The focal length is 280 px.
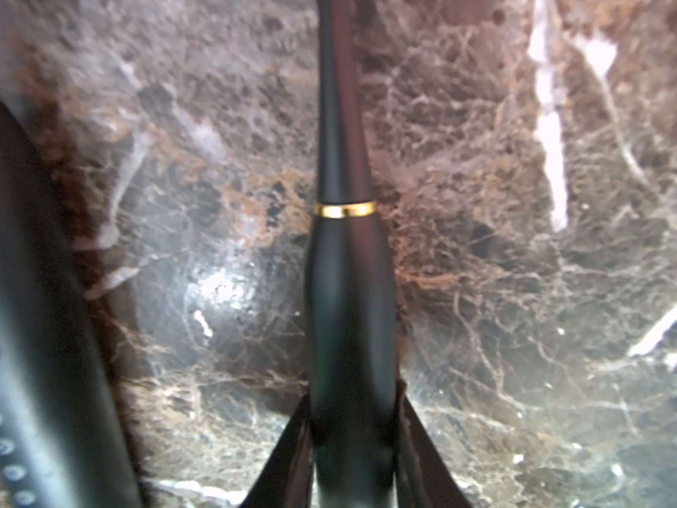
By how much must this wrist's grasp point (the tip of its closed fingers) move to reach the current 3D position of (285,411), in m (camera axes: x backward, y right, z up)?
(-0.002, -0.022, -0.001)

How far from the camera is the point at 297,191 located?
2.99 inches

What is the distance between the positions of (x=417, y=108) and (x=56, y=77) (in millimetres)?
85

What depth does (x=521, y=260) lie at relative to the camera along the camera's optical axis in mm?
82

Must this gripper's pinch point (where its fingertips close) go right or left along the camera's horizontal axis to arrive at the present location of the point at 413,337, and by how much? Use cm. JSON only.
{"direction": "right", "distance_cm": 1.9}

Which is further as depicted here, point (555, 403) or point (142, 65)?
point (555, 403)

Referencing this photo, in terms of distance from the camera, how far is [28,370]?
68 millimetres

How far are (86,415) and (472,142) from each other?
0.396ft

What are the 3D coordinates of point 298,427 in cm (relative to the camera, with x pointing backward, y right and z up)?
(-7.9, -1.1, -4.4)

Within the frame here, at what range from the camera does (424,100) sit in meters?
0.069

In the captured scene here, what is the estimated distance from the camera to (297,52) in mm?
66

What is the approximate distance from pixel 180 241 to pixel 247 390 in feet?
0.161

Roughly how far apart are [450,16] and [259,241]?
0.229ft

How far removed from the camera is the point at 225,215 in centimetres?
7.8

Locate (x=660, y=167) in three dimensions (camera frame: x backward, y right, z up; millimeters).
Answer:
(-74, 89, 22)

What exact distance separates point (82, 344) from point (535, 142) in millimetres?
127

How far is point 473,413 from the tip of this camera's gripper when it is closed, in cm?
4.3

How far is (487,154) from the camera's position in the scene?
0.237ft

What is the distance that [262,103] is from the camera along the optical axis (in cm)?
7.0

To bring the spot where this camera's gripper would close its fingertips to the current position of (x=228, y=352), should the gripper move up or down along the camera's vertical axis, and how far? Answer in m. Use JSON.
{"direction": "up", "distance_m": 0.020}

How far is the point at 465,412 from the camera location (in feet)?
0.325

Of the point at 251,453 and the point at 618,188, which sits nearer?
the point at 618,188

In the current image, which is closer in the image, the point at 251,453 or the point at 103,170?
the point at 103,170

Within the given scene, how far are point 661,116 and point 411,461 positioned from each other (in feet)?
0.343

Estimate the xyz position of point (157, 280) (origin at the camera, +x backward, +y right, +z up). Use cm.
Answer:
(-8.3, -5.1, -0.7)
